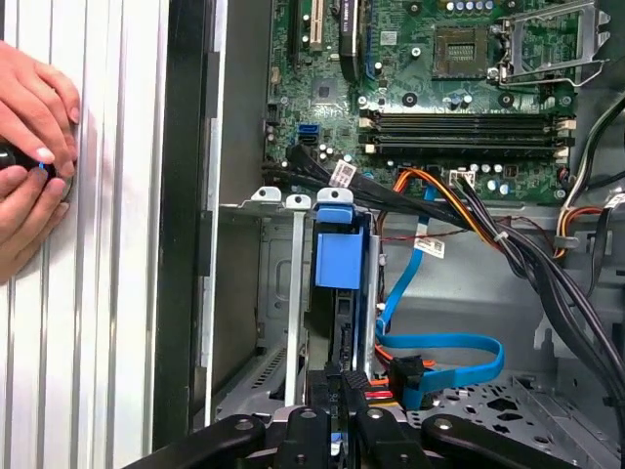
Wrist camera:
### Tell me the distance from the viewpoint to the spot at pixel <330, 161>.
33.2 centimeters

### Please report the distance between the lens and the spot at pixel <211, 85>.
18.8 centimeters

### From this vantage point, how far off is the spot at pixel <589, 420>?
26.3 centimeters

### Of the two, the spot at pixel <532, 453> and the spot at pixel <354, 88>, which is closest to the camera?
the spot at pixel <532, 453>

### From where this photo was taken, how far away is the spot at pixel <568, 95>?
30.2 centimeters

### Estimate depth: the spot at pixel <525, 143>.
30.0 centimeters

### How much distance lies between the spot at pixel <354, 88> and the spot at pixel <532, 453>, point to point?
29.8 centimeters

